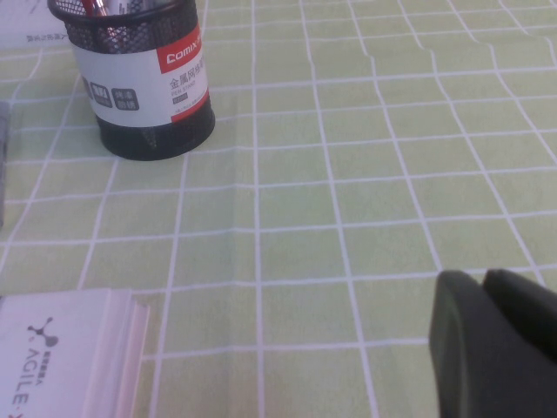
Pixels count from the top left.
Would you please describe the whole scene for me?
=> A pale green surface with a grid of white lines fills most of the view. A black mesh holder with a white and red label is near the upper left, and a white item printed with "AGILE" is in the lower-left corner. A dark, blurry shape, probably part of the gripper, comes in at the lower right.
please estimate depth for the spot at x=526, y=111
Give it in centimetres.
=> That's 37.4 cm.
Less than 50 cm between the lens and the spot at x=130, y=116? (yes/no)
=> yes
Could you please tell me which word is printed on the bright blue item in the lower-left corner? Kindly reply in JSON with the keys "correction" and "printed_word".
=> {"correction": "The item in the lower-left corner is mostly white, not bright blue.", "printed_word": "AGILE"}
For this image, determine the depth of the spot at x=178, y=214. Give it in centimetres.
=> It's 31.7 cm away.
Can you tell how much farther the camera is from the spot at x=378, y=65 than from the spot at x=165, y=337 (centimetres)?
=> Approximately 17.2 cm.
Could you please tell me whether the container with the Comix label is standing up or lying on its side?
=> It is standing upright.
